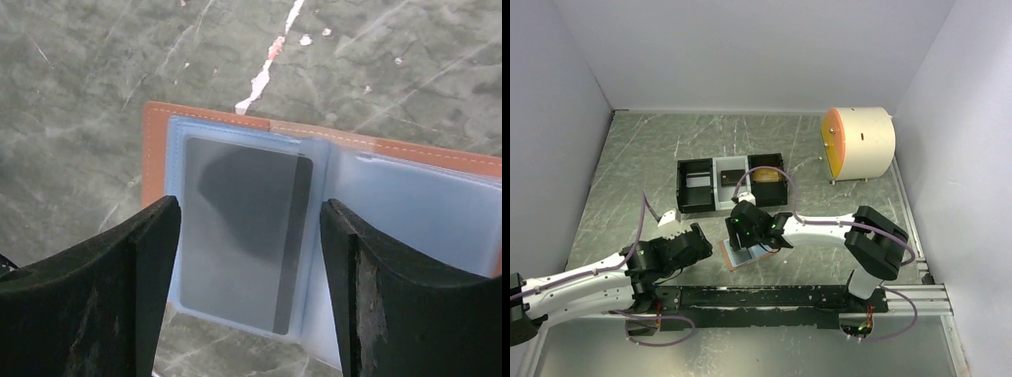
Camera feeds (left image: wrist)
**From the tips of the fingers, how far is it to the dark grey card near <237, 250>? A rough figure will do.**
4 centimeters.

